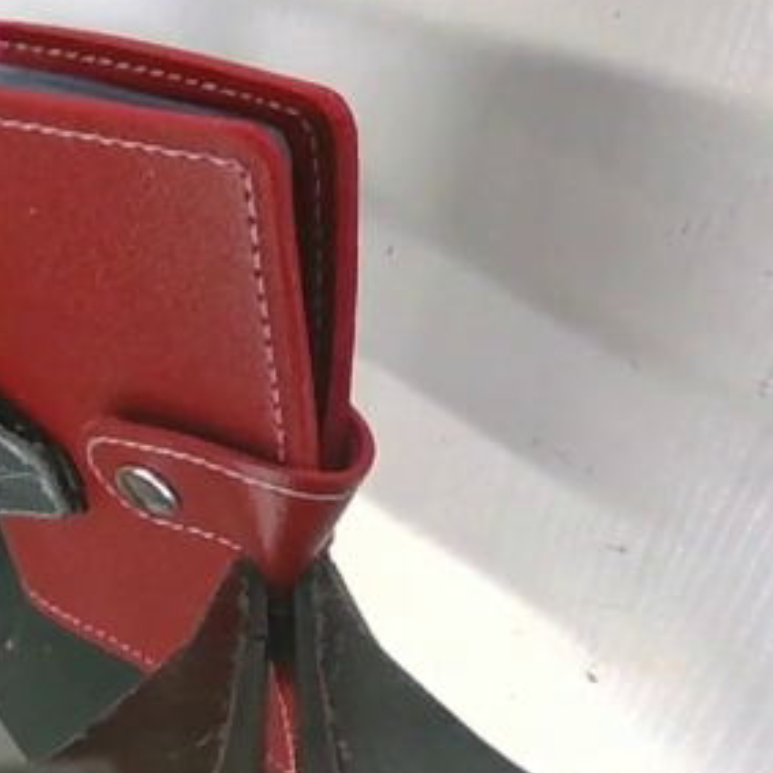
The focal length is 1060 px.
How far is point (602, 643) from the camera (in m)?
0.217
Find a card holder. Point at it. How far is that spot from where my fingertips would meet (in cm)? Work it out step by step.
Where the fingertips would meet: at (279, 570), depth ≈ 14.9 cm
Card holder: at (102, 252), depth ≈ 12.6 cm
Forward = object depth − fingertip depth = 12.6 − 14.9 = -2.3 cm
Right of the fingertips ≈ -2.1 cm
Down from the fingertips ≈ -4.0 cm
Straight-line distance = √(forward² + right² + down²) = √((-2.3)² + (-2.1)² + (-4.0)²) = 5.1 cm
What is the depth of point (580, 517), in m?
0.216
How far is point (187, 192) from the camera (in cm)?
11.6
